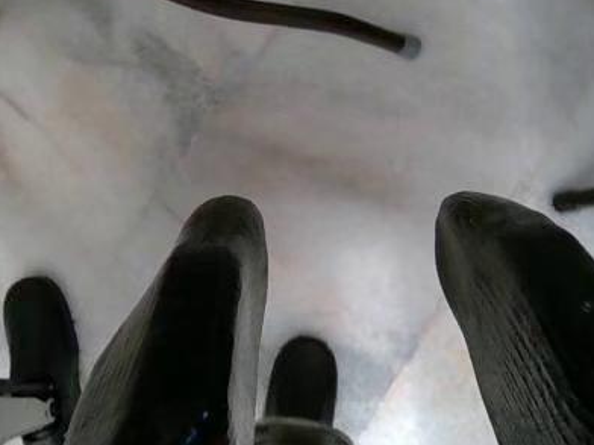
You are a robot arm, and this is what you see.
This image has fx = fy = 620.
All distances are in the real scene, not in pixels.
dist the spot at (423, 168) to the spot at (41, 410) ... 46 centimeters
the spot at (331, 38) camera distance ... 68 centimeters
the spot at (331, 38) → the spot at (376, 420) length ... 42 centimeters
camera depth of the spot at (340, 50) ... 68 centimeters
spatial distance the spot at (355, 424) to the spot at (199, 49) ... 44 centimeters
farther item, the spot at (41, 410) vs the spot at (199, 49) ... the spot at (199, 49)
